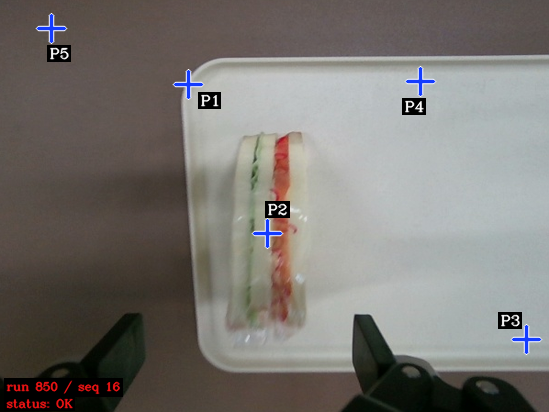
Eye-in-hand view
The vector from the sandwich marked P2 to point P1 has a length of 13 cm.
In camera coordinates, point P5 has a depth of 27 cm.
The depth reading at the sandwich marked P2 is 23 cm.
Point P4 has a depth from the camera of 27 cm.
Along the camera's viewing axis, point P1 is 27 cm out.
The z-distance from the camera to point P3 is 32 cm.
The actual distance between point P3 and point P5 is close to 47 cm.
